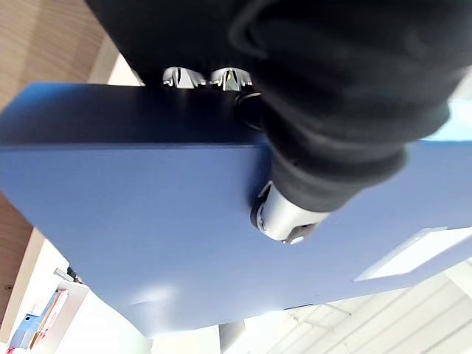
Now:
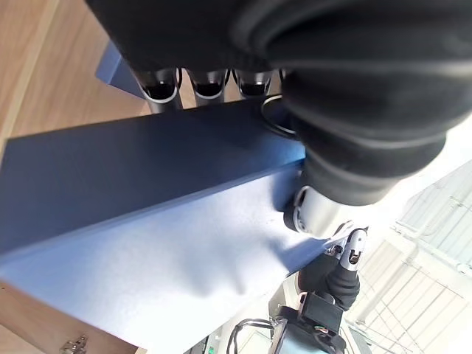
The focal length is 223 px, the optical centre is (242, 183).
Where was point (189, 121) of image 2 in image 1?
on the gripper
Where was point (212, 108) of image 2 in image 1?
on the gripper
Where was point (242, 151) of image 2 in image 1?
moved
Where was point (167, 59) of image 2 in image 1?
on the gripper
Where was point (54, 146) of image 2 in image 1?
moved
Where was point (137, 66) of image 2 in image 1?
on the gripper
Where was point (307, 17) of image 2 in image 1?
on the gripper
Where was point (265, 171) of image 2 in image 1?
moved
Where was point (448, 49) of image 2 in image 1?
on the gripper
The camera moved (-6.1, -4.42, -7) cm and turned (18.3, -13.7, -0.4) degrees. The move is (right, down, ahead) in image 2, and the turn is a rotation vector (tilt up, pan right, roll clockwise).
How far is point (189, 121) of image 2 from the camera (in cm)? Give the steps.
Same point in image 1: it moves with the camera, so can't triangulate
Depth: about 8.6 cm
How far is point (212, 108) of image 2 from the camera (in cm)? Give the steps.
Same point in image 1: it moves with the camera, so can't triangulate
Depth: about 9.5 cm
